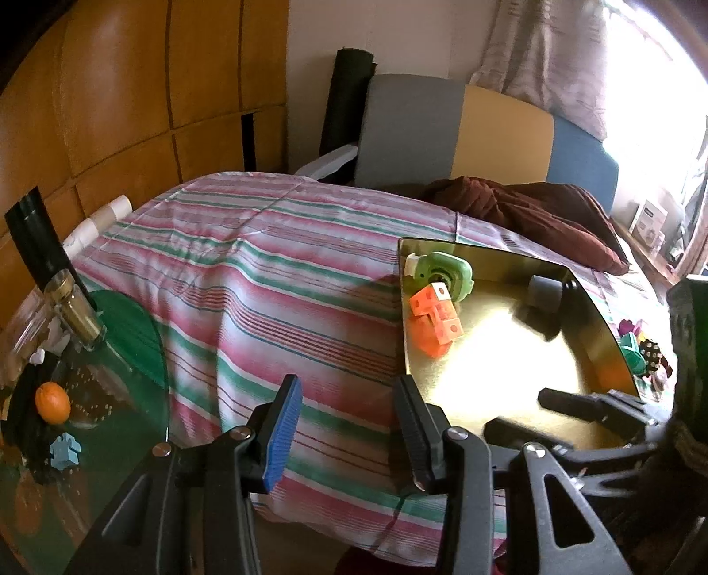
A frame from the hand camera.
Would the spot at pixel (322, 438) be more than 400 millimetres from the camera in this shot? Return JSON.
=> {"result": false}
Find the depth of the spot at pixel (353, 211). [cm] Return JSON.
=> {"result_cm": 48.0}
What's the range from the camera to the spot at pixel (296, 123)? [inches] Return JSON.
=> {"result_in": 47.4}
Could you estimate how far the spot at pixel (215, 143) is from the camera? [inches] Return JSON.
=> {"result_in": 32.4}
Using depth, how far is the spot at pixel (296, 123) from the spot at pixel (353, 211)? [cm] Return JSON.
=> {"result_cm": 113.1}
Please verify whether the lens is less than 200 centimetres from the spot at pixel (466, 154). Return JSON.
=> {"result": true}
